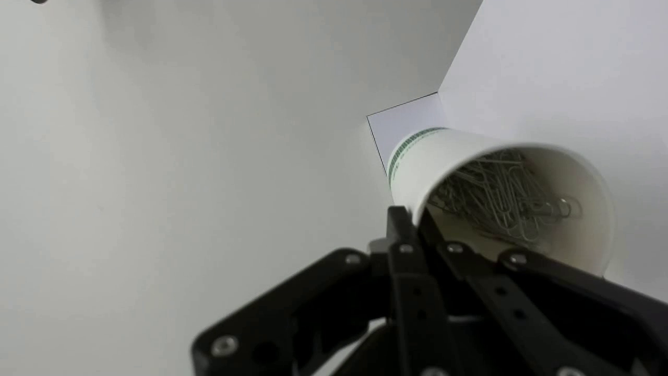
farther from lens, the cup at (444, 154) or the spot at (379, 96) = the spot at (379, 96)
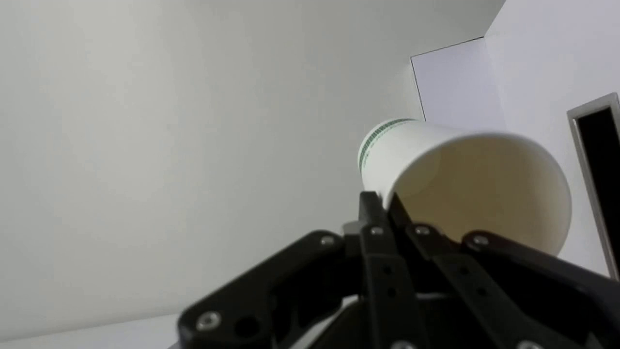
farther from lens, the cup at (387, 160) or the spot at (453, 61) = the spot at (453, 61)
